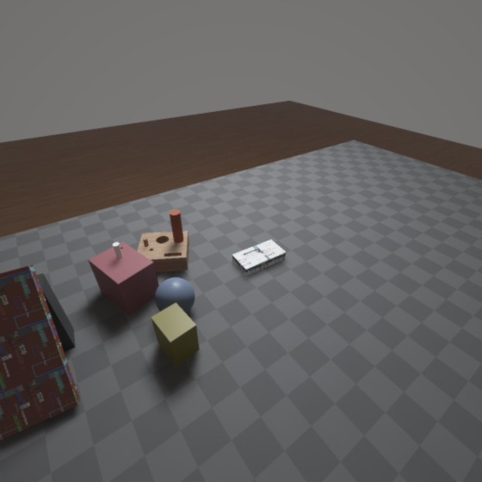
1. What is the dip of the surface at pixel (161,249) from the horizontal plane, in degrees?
1 deg.
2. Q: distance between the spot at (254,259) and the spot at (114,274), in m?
0.27 m.
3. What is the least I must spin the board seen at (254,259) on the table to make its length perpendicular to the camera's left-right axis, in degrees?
57 deg.
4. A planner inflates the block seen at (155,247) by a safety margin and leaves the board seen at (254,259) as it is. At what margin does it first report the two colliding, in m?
0.09 m.
